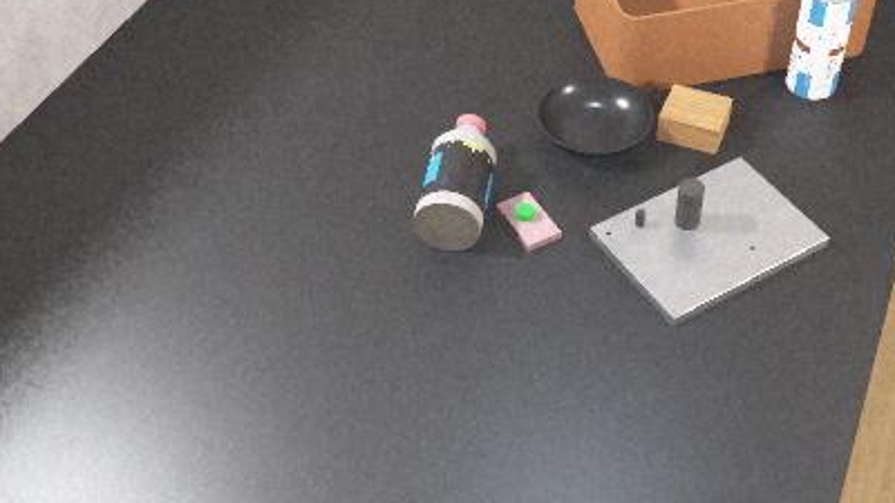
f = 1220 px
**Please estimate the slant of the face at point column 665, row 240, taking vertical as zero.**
90 deg

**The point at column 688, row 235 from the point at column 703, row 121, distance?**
5.7 inches

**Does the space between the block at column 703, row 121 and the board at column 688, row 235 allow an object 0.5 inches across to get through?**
Yes

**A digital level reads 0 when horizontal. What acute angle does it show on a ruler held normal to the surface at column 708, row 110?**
90 deg

